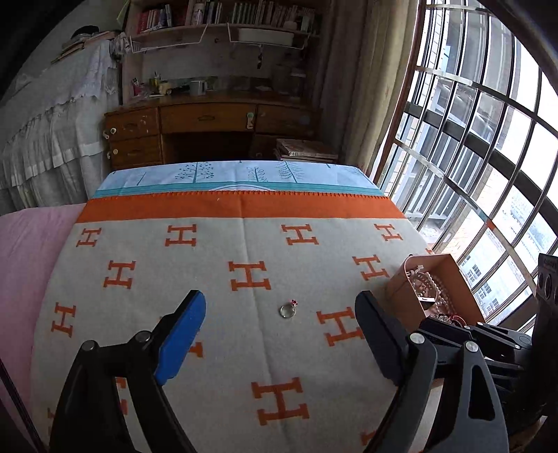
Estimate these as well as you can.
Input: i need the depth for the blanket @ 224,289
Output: I'd estimate 23.4 centimeters.
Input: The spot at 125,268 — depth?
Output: The depth is 22.6 centimeters.
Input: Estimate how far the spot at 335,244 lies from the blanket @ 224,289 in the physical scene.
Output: Estimated: 17.3 centimeters.
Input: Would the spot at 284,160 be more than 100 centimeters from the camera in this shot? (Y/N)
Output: N
